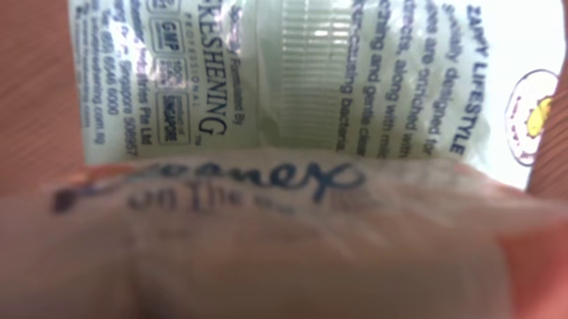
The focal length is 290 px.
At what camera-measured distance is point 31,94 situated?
246 mm

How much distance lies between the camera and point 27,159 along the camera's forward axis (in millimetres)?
245

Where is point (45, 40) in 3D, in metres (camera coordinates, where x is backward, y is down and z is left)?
(-0.247, -0.104, 0.208)

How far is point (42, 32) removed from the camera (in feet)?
0.810

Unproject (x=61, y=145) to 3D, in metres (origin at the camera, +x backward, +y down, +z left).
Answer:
(-0.249, -0.013, 0.195)

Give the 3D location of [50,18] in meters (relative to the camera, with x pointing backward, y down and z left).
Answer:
(-0.248, -0.124, 0.204)

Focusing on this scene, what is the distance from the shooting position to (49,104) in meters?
0.248

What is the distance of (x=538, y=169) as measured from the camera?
325 millimetres

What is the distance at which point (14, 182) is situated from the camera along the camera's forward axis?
0.799 feet

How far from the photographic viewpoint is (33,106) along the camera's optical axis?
246 millimetres

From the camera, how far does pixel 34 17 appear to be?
0.246 meters

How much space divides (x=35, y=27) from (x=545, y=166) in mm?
533

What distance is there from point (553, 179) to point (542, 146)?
1.59 inches

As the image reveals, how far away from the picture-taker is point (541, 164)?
1.070 feet
